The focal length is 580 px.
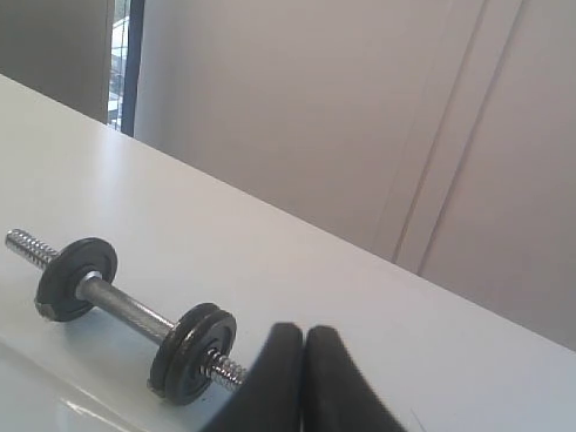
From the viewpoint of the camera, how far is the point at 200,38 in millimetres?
1479

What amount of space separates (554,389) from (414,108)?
760mm

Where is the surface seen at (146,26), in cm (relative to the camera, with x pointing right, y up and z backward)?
(-37.7, 50.4, -155.4)

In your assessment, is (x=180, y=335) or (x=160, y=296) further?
(x=160, y=296)

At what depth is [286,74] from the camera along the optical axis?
1.399 meters

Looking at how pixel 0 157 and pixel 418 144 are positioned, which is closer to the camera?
pixel 0 157

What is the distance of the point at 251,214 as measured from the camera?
2.934ft

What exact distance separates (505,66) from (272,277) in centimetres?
71.8

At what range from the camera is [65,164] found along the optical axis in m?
0.936

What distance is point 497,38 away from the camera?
1.143 m

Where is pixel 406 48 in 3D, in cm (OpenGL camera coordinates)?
(25.5, 35.9, -123.6)

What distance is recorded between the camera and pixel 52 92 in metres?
1.714

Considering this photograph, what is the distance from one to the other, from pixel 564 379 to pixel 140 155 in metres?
0.731

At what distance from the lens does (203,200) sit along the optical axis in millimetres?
907

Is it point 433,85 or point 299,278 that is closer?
point 299,278

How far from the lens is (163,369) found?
19.80 inches

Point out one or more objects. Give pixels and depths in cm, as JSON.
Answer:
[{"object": "paired plates", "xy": [195, 353], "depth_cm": 50.2}]

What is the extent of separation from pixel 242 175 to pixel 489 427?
110.0cm
